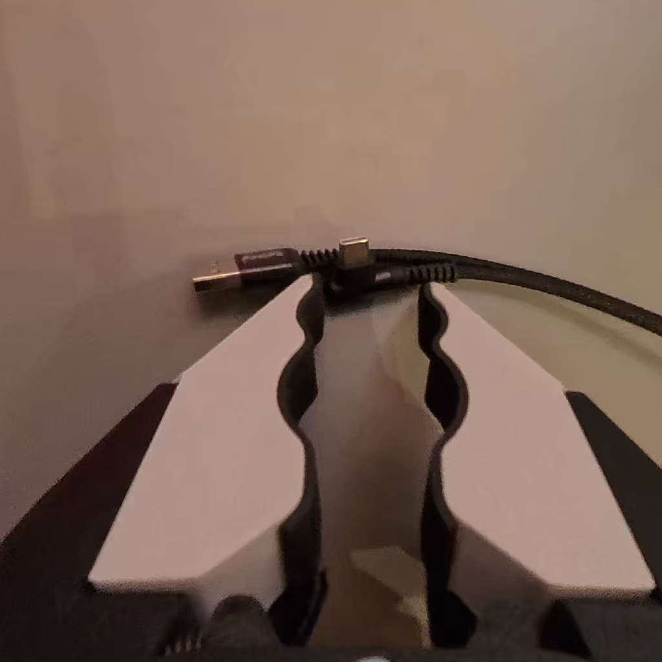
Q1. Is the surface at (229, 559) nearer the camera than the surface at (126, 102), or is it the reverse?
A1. Comparing the surface at (229, 559) and the surface at (126, 102), the smaller distance from the camera belongs to the surface at (229, 559).

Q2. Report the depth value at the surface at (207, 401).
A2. The scene depth at the surface at (207, 401) is 0.092 m.

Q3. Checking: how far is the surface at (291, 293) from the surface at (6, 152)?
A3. The segment joining the surface at (291, 293) and the surface at (6, 152) has a length of 0.100 m.

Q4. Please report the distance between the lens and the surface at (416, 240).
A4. The surface at (416, 240) has a depth from the camera of 0.162 m.

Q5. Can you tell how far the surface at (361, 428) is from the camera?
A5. From the lens, the surface at (361, 428) is about 0.149 m away.

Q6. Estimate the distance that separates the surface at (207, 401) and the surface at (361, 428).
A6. The distance separating the surface at (207, 401) and the surface at (361, 428) is roughly 0.066 m.

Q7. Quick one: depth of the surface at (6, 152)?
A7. Measured from the camera, the surface at (6, 152) is 0.157 m away.

